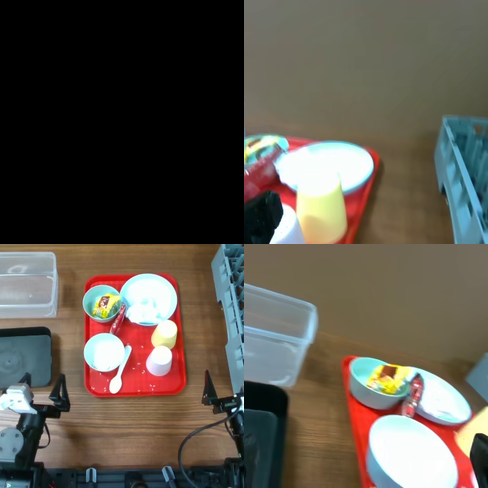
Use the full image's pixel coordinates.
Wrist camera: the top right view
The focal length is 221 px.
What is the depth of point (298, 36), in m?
0.600
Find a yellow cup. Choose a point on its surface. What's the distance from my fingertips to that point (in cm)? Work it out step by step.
Where the fingertips would meet: pixel (382, 202), depth: about 9.5 cm
Yellow cup: pixel (323, 196), depth: about 28.2 cm
Ahead = object depth - fingertip depth = 28.2 - 9.5 = 18.7 cm
Right of the fingertips: about -7.6 cm
Down from the fingertips: about 6.2 cm
Total distance = sqrt(ahead^2 + right^2 + down^2) = sqrt(18.7^2 + (-7.6)^2 + 6.2^2) = 21.1 cm
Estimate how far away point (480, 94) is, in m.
0.574
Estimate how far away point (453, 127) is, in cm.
53.6
